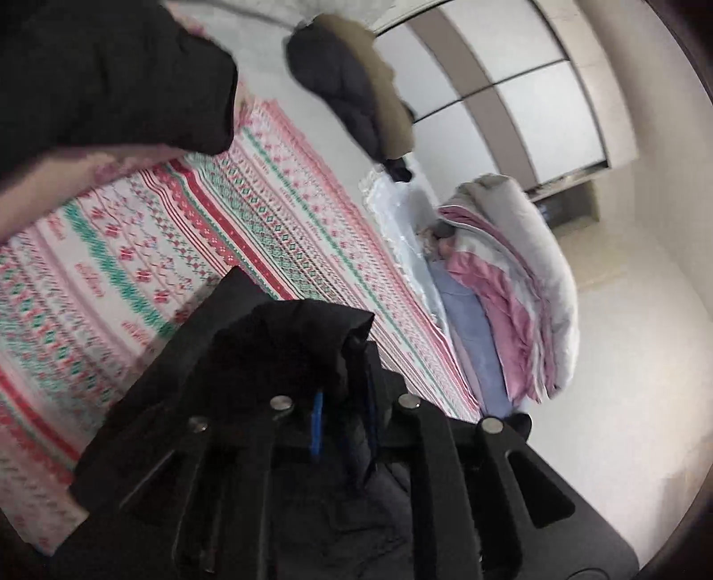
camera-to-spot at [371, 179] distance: 649 millimeters
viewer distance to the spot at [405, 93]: 1659 millimeters
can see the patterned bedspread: Y
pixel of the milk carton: not in the image
